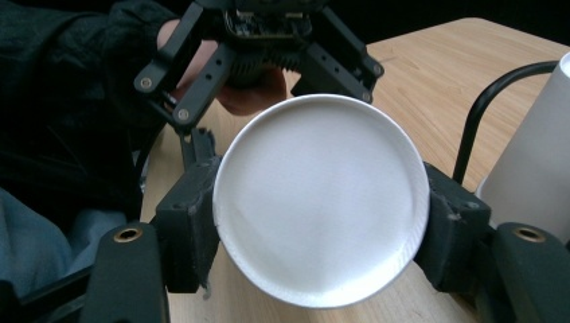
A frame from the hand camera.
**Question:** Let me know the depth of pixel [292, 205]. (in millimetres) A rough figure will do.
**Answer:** Pixel [292, 205] sits about 82 millimetres away.

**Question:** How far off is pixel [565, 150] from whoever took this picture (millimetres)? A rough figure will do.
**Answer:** The depth is 128 millimetres.

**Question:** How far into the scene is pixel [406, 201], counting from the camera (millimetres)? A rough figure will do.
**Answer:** Its depth is about 81 millimetres.

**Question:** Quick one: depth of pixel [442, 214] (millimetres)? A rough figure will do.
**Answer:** 72 millimetres, roughly.

